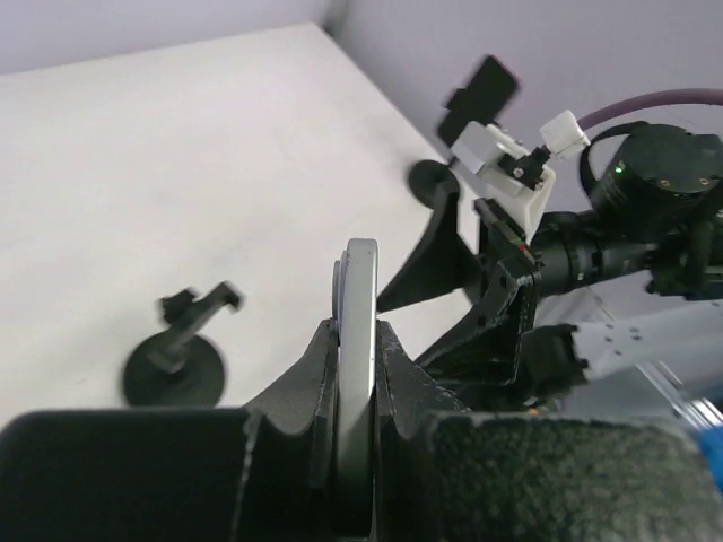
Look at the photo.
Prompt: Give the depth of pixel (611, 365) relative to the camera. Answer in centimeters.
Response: Somewhere near 52.1 centimeters.

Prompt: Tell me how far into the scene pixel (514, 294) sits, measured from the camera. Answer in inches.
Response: I'd estimate 10.4 inches.

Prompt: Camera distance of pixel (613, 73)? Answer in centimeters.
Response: 65.6 centimeters, roughly.

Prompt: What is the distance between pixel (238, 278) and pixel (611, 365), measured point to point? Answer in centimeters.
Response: 47.7 centimeters or so.

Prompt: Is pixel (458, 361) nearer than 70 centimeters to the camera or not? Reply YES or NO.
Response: YES

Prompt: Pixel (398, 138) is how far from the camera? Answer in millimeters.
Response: The camera is 849 millimeters from pixel (398, 138).

